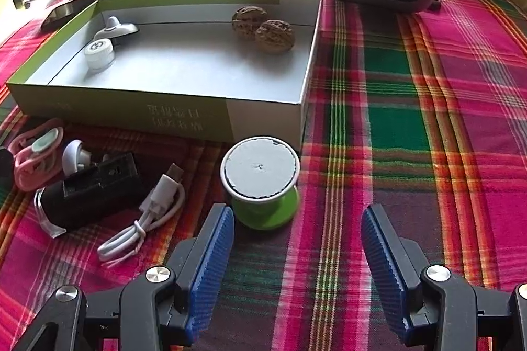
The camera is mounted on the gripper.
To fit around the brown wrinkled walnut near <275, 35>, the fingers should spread 2.9 centimetres.
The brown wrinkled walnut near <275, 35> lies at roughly 22.8 centimetres from the camera.
